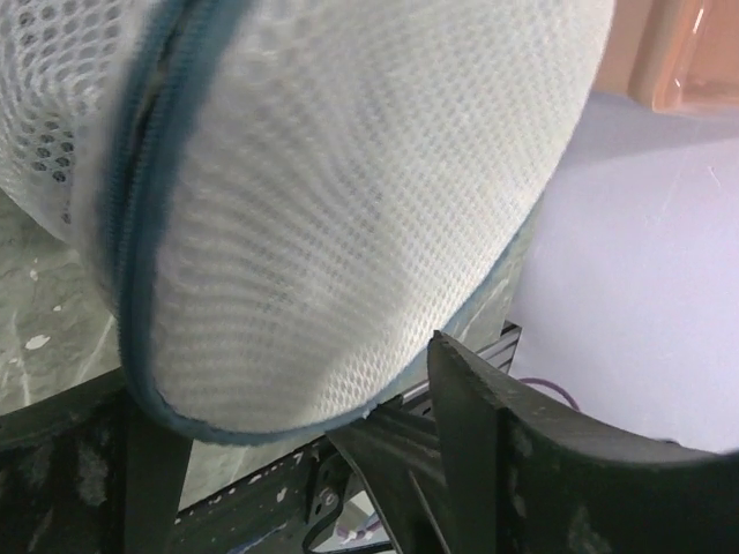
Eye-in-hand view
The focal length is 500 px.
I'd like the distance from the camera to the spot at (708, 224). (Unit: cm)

Estimated at 52.7 centimeters.

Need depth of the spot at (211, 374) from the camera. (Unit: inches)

Maybe 4.0 inches.

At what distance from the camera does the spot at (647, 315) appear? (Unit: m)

0.574 meters or so.

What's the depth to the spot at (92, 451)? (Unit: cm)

7.8 centimeters.

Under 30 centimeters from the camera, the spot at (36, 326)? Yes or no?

Yes

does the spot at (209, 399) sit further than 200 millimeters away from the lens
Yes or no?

No

